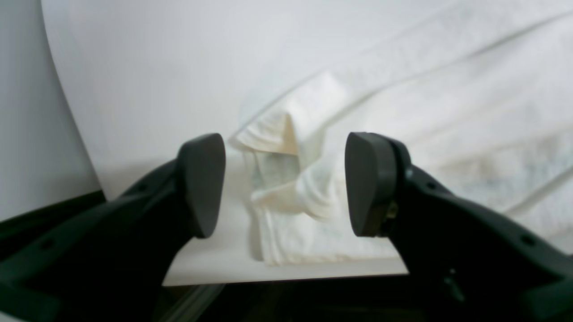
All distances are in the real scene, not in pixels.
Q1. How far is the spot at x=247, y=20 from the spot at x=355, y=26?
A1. 4.0 in.

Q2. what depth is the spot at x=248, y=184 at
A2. 10.2 in.

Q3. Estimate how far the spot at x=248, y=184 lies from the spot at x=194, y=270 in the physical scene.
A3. 5.7 in.

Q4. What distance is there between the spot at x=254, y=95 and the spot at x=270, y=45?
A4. 1.9 in.

